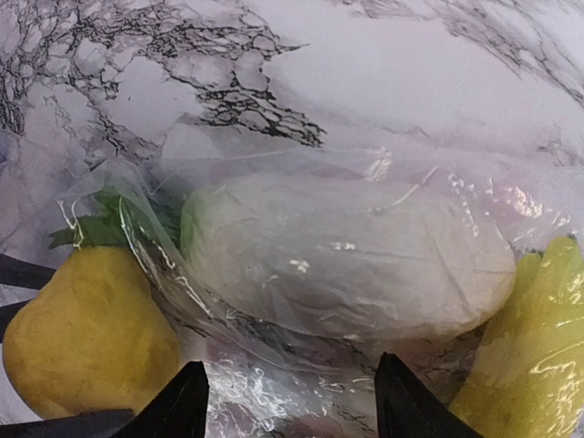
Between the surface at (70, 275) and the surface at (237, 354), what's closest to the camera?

surface at (70, 275)

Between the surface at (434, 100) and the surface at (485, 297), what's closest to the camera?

surface at (485, 297)

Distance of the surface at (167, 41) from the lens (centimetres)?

15.2

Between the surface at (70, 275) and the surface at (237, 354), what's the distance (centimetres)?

8.0

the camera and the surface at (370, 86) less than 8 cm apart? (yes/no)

No.

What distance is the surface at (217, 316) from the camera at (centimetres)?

13.6

